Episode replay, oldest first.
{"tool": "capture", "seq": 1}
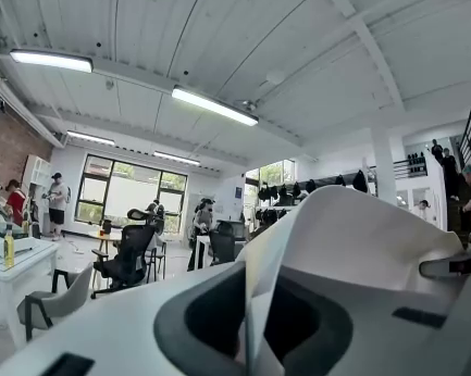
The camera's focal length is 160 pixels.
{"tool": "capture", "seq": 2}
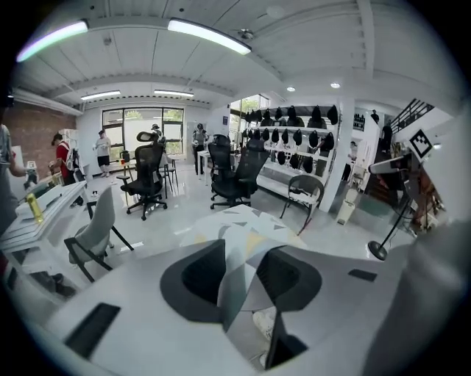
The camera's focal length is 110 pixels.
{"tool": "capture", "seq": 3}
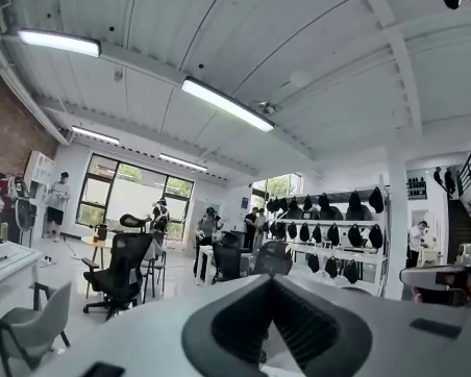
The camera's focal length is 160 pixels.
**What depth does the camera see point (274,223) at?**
259 cm

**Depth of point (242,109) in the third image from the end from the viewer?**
232 cm

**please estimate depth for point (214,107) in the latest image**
228 cm

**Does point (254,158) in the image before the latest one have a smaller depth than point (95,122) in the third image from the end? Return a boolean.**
True

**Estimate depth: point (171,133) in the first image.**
346 cm

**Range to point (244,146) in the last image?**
326 cm

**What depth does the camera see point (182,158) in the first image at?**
396 cm

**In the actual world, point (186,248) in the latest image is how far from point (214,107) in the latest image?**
368 cm

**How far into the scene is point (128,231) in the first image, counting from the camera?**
150 cm

